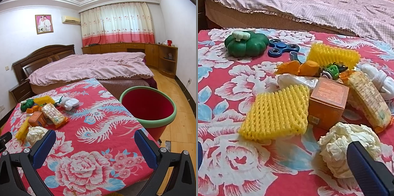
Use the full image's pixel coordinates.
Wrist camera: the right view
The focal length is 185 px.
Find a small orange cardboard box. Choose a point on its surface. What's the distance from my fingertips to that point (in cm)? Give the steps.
Where the fingertips would meet: at (275, 138), depth ≈ 13.1 cm
Small orange cardboard box: at (327, 102), depth ≈ 20.9 cm
Forward = object depth - fingertip depth = 20.9 - 13.1 = 7.8 cm
Right of the fingertips ≈ 6.1 cm
Down from the fingertips ≈ -2.1 cm
Straight-line distance = √(forward² + right² + down²) = √(7.8² + 6.1² + (-2.1)²) = 10.1 cm
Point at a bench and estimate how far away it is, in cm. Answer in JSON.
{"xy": [224, 192], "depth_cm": 16.3}
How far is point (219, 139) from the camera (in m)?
0.215
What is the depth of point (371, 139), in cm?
17.3
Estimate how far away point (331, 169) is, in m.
0.172
